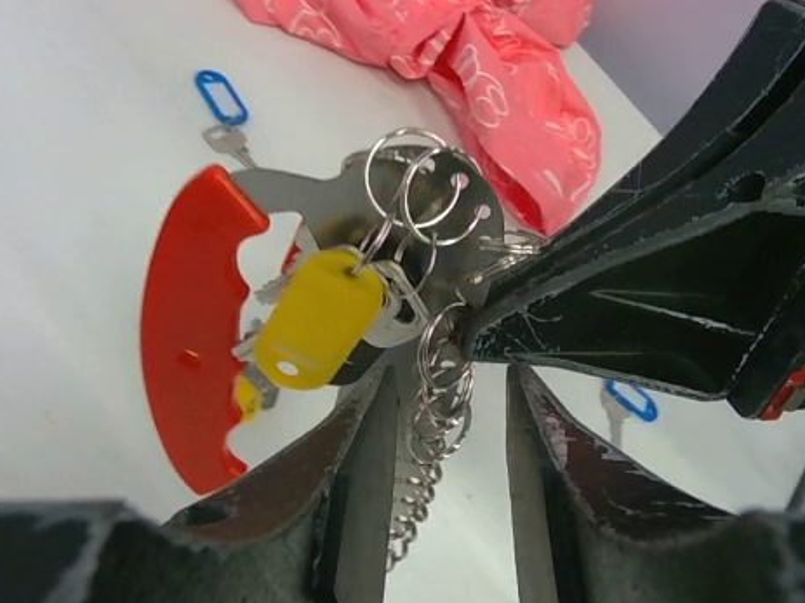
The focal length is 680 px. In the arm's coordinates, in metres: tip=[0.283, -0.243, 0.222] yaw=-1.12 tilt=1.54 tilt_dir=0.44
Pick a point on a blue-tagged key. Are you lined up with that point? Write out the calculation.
Blue-tagged key: pixel (219, 99)
Going straight down, the gripper lands at: (223, 594)
Gap right in the picture ≈ -0.065 m
Gap up in the picture ≈ 0.292 m
Picture right, in the arm's axes = (cos(yaw), sin(yaw)) = (cos(-1.12), sin(-1.12)) = (0.436, -0.900)
Picture up, in the arm's axes = (-sin(yaw), cos(yaw)) = (0.900, 0.436)
Move = gap right × picture right + gap up × picture up = -0.065 × (0.436, -0.900) + 0.292 × (0.900, 0.436) = (0.234, 0.186) m
Target = tip + move = (0.283, -0.243) + (0.234, 0.186) = (0.517, -0.057) m
Length of the move = √(0.234² + 0.186²) = 0.299 m
Lined up (within 0.02 m)? 0.299 ≥ 0.02, so no
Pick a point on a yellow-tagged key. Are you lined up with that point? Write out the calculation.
Yellow-tagged key: pixel (319, 318)
Going straight down, the gripper lands at: (223, 594)
Gap right in the picture ≈ -0.025 m (measured in the arm's xy plane; from this camera angle, the point appears right of the landing spot)
Gap up in the picture ≈ 0.019 m
Picture right, in the arm's axes = (cos(yaw), sin(yaw)) = (cos(-1.12), sin(-1.12)) = (0.436, -0.900)
Picture up, in the arm's axes = (-sin(yaw), cos(yaw)) = (0.900, 0.436)
Move = gap right × picture right + gap up × picture up = -0.025 × (0.436, -0.900) + 0.019 × (0.900, 0.436) = (0.006, 0.031) m
Target = tip + move = (0.283, -0.243) + (0.006, 0.031) = (0.289, -0.212) m
Length of the move = √(0.006² + 0.031²) = 0.032 m
Lined up (within 0.02 m)? 0.032 ≥ 0.02, so no
